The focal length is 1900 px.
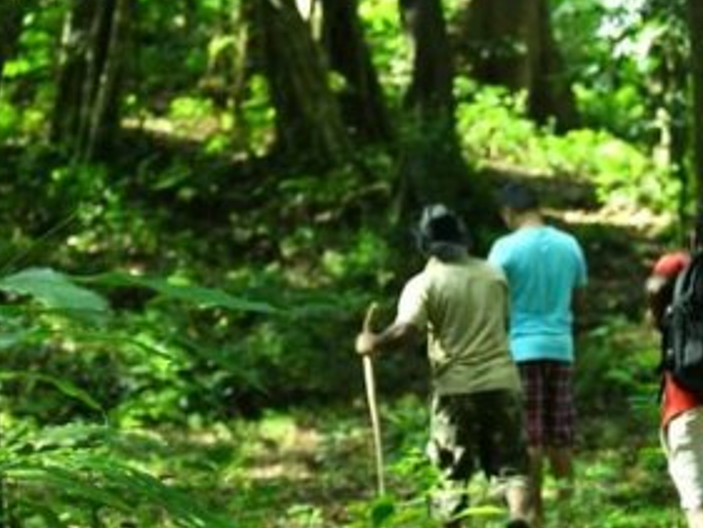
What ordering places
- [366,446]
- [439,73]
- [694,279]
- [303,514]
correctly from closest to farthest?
[694,279] → [303,514] → [366,446] → [439,73]

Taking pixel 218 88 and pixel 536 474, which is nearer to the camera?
pixel 536 474

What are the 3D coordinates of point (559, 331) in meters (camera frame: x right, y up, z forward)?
(1.21, -0.39, 10.99)

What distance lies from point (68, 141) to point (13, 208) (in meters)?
1.22

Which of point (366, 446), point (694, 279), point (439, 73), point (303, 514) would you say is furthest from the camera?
point (439, 73)

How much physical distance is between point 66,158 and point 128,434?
15.5 m

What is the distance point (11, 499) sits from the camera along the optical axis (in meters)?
4.43

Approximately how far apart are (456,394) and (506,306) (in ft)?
1.82

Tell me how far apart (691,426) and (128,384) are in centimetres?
930

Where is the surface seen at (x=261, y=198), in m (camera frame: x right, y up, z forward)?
(-0.91, 0.66, 19.37)

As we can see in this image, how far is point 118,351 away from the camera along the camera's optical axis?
662 inches

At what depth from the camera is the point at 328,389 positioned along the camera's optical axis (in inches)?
641

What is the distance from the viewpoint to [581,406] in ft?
51.0

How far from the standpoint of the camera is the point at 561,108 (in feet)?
73.5

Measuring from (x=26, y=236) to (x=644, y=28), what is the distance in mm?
6390

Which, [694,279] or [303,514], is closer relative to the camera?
[694,279]

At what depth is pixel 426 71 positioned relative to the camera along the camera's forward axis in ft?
61.7

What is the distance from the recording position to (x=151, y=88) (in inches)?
860

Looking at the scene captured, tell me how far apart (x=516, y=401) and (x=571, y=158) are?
1128 cm

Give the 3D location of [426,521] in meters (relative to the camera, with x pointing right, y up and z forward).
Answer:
(0.40, -1.38, 10.12)

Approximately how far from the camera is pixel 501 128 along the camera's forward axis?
68.2 feet

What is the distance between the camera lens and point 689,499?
7509 millimetres
